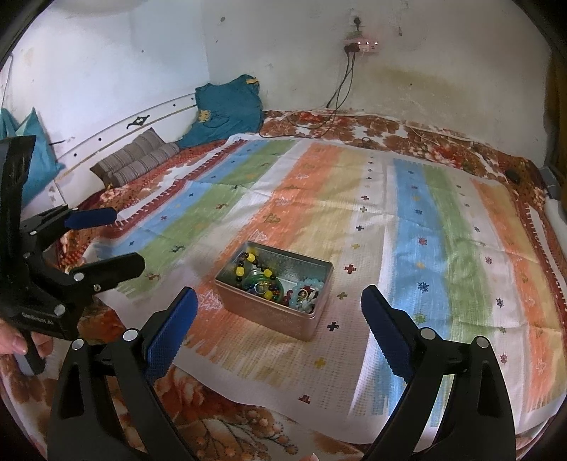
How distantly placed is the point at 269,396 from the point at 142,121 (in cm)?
123.2

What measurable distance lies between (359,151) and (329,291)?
0.617 m

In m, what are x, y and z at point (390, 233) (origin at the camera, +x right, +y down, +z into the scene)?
(0.220, 0.003, 0.408)

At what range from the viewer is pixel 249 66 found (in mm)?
1012

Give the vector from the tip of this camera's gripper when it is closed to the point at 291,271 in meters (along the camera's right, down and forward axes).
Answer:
(0.013, 0.023, 0.204)

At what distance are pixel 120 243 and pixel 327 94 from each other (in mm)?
1115

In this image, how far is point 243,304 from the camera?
272mm

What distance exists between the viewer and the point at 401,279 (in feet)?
1.069

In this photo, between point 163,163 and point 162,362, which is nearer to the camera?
point 162,362

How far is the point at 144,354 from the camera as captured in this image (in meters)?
0.060

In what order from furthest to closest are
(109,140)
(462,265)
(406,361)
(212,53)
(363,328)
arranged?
1. (212,53)
2. (109,140)
3. (462,265)
4. (363,328)
5. (406,361)

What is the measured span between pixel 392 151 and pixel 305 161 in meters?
0.385

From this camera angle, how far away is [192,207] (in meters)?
0.531

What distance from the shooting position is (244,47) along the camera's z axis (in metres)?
0.934

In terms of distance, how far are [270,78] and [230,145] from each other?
54.5 cm

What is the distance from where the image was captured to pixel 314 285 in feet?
1.054

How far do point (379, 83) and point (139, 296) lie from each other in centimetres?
120.4

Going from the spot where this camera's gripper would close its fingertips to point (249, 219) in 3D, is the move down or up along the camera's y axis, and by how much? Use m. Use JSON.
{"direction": "up", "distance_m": 0.064}

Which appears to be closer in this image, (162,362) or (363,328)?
(162,362)

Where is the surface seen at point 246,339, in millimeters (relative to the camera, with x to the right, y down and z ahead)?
(-49, 145, 267)

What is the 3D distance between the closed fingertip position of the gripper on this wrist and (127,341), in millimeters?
92

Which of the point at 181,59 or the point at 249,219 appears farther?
the point at 181,59

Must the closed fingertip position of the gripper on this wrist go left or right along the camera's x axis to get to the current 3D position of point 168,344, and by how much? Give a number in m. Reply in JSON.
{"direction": "left", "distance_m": 0.049}

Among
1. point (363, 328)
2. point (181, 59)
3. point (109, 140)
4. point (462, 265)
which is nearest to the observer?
point (363, 328)

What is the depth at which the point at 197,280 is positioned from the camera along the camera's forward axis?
13.68 inches

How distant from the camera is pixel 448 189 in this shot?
53.1 cm

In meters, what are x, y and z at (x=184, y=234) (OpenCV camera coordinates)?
(-0.217, 0.006, 0.446)
